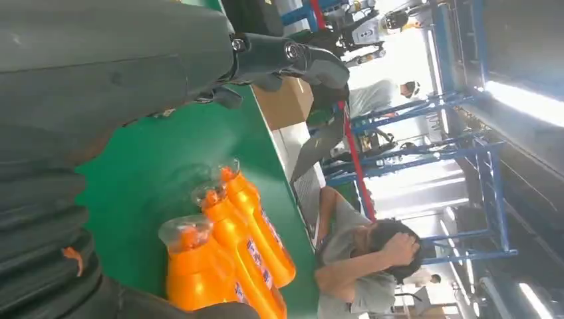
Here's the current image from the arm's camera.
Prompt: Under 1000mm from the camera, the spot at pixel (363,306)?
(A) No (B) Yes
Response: B

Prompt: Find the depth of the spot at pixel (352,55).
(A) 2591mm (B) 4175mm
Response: A

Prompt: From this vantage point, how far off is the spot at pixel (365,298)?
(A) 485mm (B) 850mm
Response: B

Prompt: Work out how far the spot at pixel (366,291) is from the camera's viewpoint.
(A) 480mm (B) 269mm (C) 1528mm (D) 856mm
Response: D

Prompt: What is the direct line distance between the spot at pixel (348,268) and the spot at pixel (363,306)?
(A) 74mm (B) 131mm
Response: B

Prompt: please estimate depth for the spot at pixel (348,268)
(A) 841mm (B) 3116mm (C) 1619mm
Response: A

